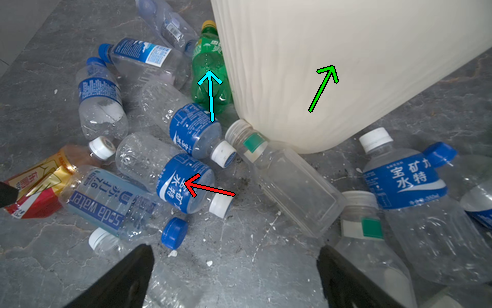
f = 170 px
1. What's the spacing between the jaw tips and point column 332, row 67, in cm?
about 11.8 cm
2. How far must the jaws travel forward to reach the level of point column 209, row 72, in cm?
about 21.6 cm
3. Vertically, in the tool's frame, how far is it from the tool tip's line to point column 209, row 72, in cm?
up: 7.4 cm
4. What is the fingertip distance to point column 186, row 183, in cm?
about 12.0 cm
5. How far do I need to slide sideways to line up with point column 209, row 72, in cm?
left: 3.5 cm
